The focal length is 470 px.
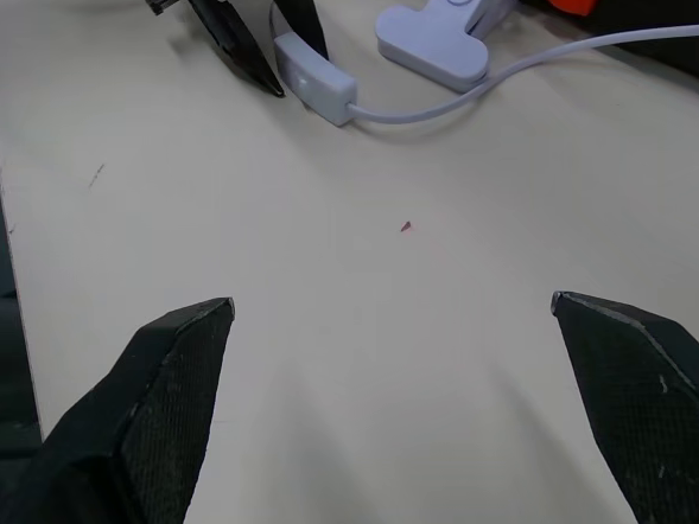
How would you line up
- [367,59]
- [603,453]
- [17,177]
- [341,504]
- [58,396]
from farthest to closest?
[367,59] → [17,177] → [58,396] → [341,504] → [603,453]

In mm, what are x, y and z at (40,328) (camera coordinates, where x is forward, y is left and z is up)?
(187, 125, -27)

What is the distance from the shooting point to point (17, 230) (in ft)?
0.698

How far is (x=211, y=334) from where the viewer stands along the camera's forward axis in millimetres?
90

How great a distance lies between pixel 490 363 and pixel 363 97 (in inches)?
6.48

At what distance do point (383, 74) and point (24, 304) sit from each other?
21.8 cm

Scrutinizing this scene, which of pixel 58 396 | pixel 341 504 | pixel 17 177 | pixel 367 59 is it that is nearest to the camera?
pixel 341 504

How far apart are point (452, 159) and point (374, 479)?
160 mm

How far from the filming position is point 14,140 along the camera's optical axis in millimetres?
242

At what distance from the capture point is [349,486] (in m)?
0.147

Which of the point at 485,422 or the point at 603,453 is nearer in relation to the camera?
the point at 603,453

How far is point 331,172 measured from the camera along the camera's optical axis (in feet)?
0.770

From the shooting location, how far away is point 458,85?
263mm

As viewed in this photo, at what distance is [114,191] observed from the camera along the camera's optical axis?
0.225 m

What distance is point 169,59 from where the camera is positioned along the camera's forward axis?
0.276m

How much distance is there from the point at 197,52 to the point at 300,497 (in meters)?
0.253

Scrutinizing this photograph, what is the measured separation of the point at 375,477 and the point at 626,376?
9.7 centimetres

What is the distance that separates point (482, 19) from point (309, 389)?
240 mm

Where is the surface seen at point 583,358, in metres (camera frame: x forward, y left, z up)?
(0.090, -0.045, -0.019)

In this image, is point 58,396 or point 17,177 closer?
point 58,396

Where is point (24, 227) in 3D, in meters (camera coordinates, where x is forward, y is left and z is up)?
(0.214, 0.150, 0.016)

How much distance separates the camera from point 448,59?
260 mm

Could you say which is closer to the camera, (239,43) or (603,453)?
(603,453)
